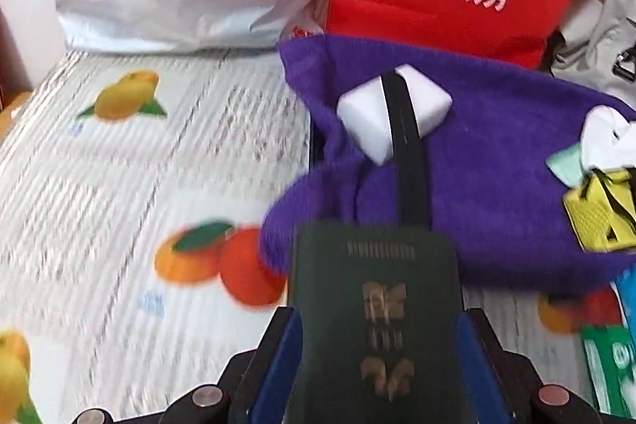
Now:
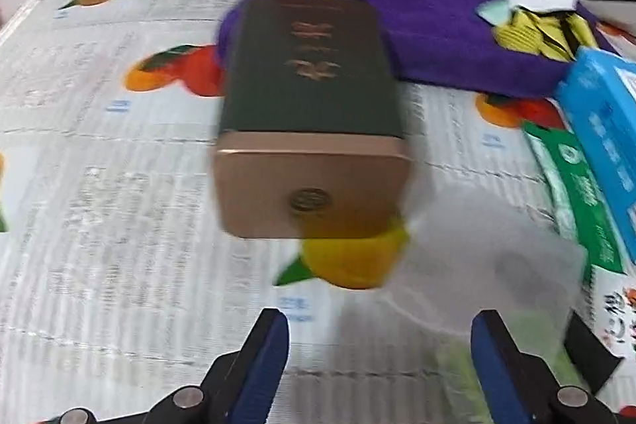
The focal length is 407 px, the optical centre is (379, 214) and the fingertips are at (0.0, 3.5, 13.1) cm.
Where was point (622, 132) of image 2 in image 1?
out of view
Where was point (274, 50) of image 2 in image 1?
[346, 340]
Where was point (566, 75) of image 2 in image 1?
[634, 267]
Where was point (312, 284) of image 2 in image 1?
out of view
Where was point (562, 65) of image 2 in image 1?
[632, 255]
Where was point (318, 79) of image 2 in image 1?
[392, 398]
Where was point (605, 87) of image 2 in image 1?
out of view
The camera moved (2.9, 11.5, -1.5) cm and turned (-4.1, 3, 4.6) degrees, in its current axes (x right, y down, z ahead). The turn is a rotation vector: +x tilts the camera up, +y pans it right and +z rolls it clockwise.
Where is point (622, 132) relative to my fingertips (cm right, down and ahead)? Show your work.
In image 1: out of view, so can't triangulate
Estimated depth ≈ 23.5 cm
Right of the camera ≈ 16.3 cm
Down from the camera ≈ -5.5 cm
From the fingertips = (right, down, depth) − fingertips = (16.3, -5.5, 23.5) − (0.0, 3.5, 13.1) = (16.3, -9.0, 10.4) cm
Is that point where the fingertips would close? no
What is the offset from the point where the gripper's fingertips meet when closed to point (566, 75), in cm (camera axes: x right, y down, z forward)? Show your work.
In image 1: (634, 267)
Lens distortion: too large to triangulate
Estimated depth ≈ 28.5 cm
Right of the camera ≈ 14.8 cm
Down from the camera ≈ -11.1 cm
From the fingertips = (right, down, depth) − fingertips = (14.8, -11.1, 28.5) − (0.0, 3.5, 13.1) = (14.8, -14.6, 15.4) cm
Is that point where the fingertips would close? no
